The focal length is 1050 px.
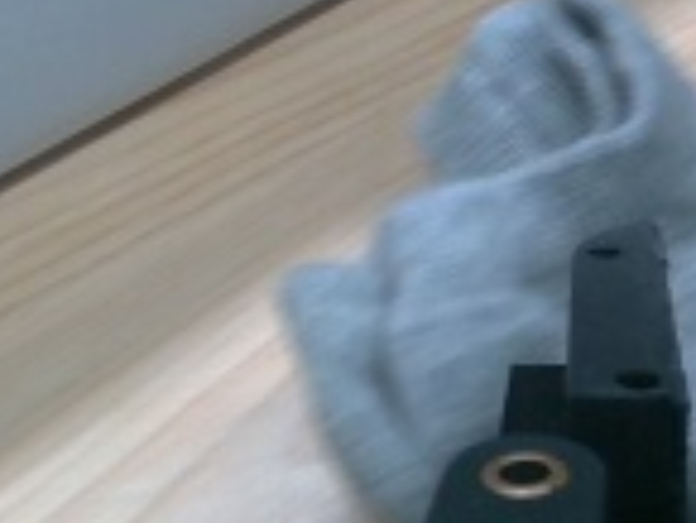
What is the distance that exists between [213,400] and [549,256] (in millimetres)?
61

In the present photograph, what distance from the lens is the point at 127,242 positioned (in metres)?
0.168

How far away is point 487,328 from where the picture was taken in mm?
98

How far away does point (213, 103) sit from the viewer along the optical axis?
7.26 inches

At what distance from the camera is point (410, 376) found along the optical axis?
9.6cm

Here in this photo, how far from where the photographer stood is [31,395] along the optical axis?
153mm

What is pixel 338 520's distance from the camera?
0.134m

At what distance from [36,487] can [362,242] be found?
0.054 meters

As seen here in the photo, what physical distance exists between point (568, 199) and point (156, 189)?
0.278 feet

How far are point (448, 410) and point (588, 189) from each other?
2.9 cm

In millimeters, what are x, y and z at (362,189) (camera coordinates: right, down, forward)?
(3, -11, 169)

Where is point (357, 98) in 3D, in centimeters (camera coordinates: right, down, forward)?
(0.2, -2.8, 18.2)

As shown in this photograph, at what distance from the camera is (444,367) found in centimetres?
9.6

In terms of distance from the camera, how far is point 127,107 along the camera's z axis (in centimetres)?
18.6

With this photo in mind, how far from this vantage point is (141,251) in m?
0.166

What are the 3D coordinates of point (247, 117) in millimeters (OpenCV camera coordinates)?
(-16, -24, 181)

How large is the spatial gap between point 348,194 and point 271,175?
1.3 centimetres
